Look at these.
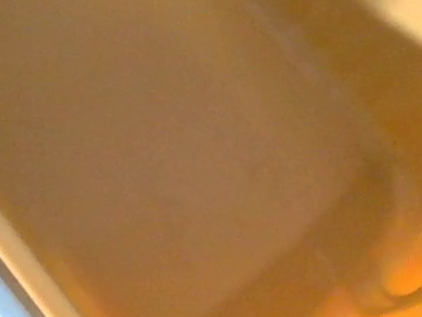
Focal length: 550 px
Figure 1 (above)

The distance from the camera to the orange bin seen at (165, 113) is 8.0 in.
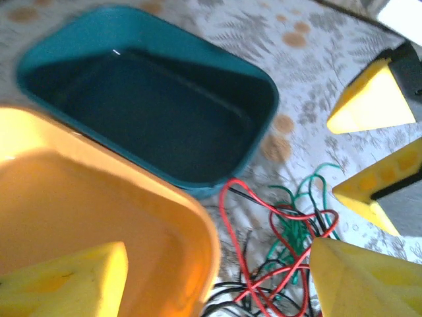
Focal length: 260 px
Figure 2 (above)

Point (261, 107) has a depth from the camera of 11.4 in.
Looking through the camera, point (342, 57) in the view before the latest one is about 8.8 in away.
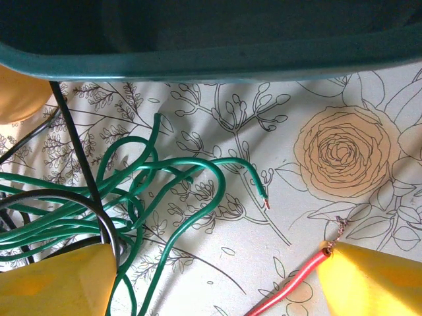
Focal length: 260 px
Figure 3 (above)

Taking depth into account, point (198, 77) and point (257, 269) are 3.8 in apart.
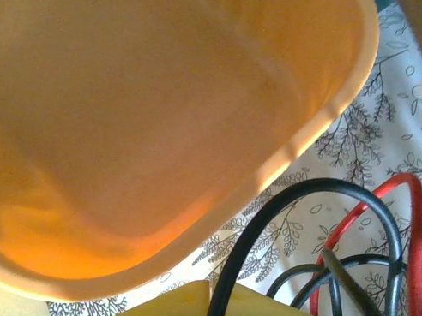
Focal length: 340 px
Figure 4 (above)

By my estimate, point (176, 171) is 6.6 in from the camera.
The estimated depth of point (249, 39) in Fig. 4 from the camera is 7.3 in.
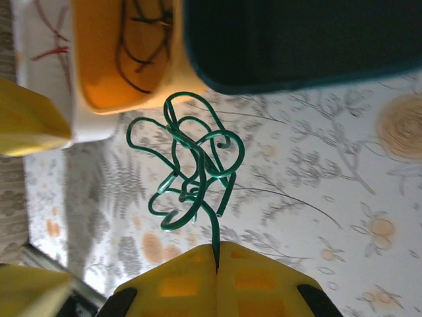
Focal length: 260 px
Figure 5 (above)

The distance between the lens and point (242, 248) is 3.4 in.
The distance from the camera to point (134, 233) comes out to 13.6 in.
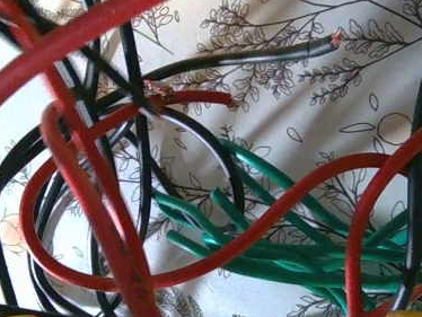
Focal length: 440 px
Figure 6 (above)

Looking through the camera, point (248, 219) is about 5.4 in away.
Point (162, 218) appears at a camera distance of 5.9 in.
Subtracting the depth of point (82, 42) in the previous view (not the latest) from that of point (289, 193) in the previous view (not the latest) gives -2.9 in.
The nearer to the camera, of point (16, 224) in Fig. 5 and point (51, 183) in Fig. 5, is point (51, 183) in Fig. 5.
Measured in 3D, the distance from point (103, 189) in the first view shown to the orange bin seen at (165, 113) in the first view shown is 1.5 in.
